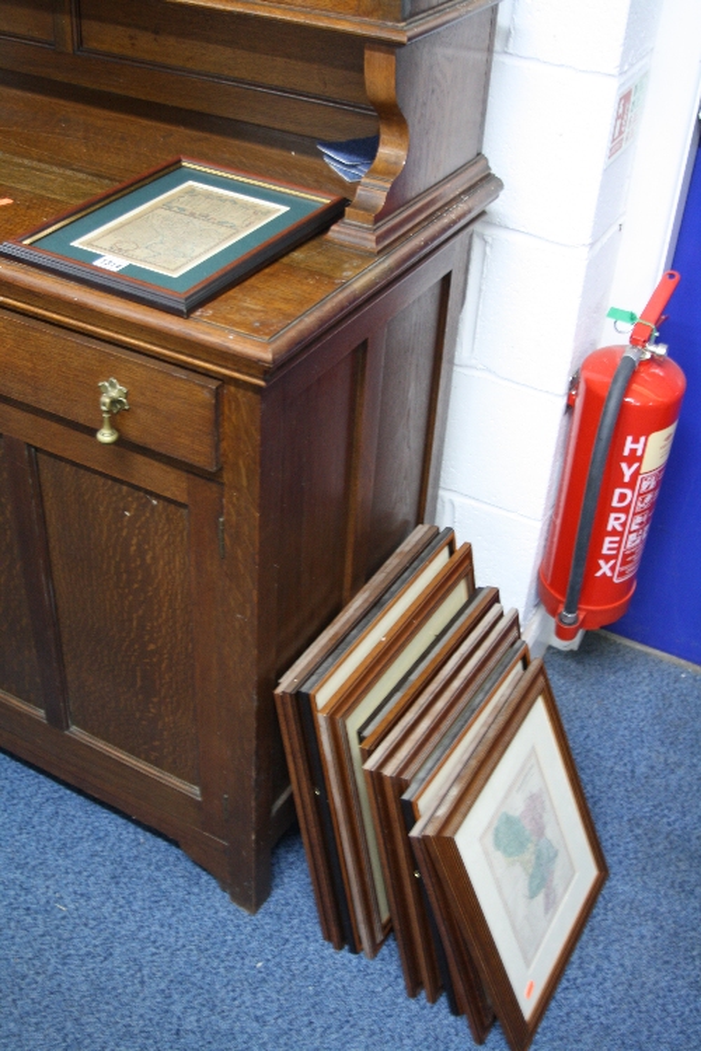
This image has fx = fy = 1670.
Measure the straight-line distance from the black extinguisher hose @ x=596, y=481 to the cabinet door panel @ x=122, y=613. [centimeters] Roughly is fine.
73 cm
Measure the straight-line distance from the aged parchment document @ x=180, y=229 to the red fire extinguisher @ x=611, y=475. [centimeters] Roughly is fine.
80 cm
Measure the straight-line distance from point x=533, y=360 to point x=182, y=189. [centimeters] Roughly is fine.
62 cm
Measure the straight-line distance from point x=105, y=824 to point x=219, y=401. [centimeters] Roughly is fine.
87 cm
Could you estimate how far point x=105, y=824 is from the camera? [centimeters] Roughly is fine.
258 cm
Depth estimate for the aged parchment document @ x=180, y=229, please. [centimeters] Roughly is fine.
212 cm
